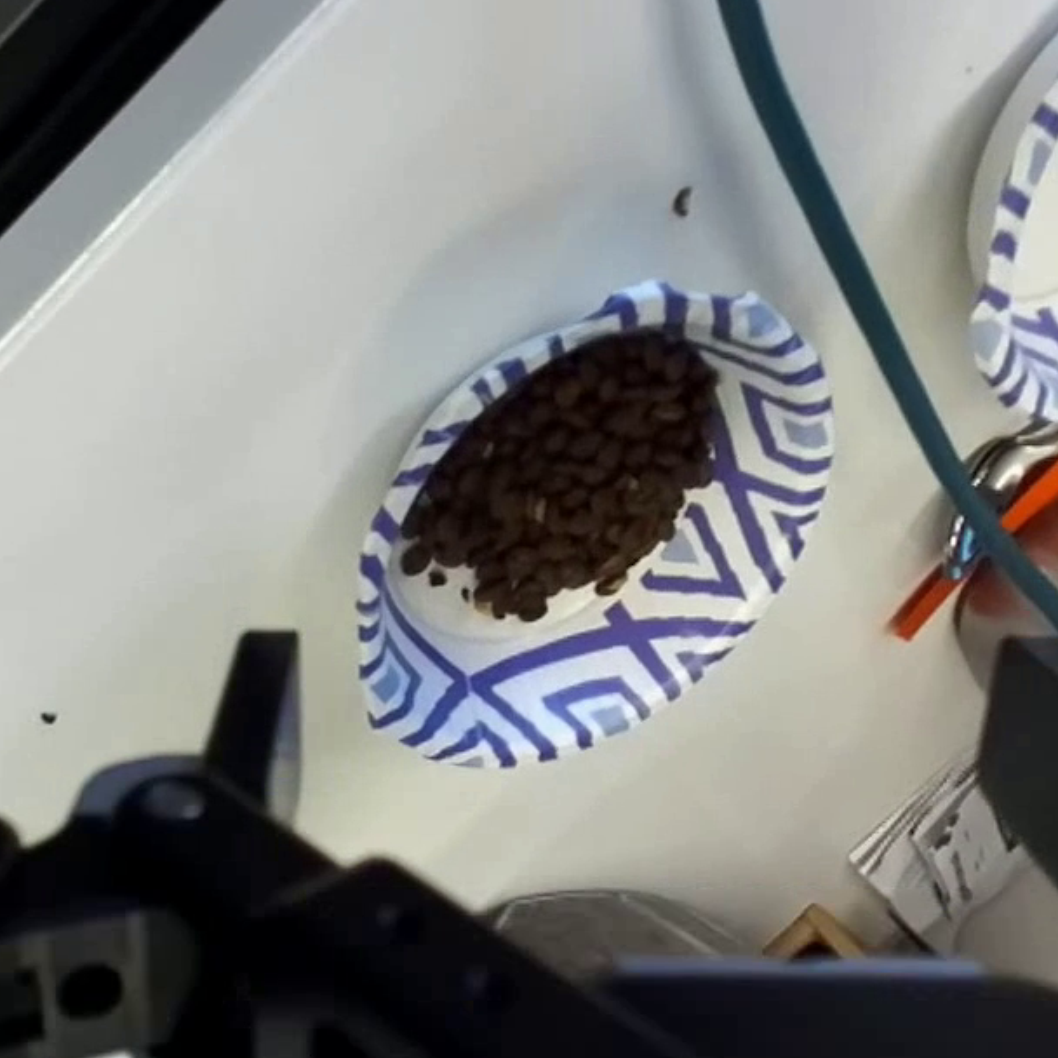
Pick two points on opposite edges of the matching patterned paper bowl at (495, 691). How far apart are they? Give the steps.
Real size ≈ 14.5 cm
Opposite edges: (381, 730), (787, 324)
Size in the image = √((787 - 381)² + (730 - 324)²) = 574 px
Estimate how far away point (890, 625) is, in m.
0.49
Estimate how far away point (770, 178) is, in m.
0.33
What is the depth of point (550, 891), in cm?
49.3
